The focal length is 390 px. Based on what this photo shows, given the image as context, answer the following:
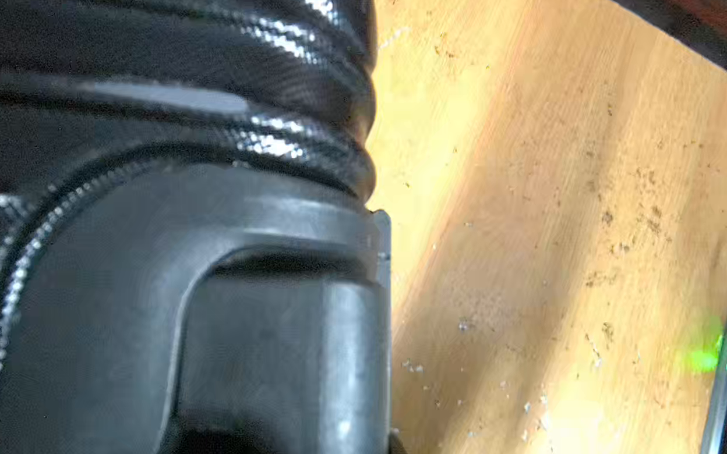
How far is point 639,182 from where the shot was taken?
15.10 inches

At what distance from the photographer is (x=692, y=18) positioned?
0.467 meters

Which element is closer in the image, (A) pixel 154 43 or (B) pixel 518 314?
(A) pixel 154 43

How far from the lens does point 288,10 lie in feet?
0.222

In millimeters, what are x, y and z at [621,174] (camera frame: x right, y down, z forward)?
(220, -43, 380)

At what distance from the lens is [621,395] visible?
1.102ft

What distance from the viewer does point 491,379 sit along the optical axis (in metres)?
0.305

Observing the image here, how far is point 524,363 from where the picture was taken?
31.6cm

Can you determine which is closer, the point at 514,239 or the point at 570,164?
the point at 514,239

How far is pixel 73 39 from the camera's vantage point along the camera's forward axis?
5.8 cm

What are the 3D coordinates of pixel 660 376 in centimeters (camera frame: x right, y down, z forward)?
(23.2, 11.1, 35.0)

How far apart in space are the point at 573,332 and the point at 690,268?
0.427ft

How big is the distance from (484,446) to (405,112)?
0.806ft

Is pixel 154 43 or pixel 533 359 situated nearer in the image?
pixel 154 43

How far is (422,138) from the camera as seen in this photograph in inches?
13.22

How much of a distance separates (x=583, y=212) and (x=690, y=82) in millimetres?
187

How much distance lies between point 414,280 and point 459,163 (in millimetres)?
102
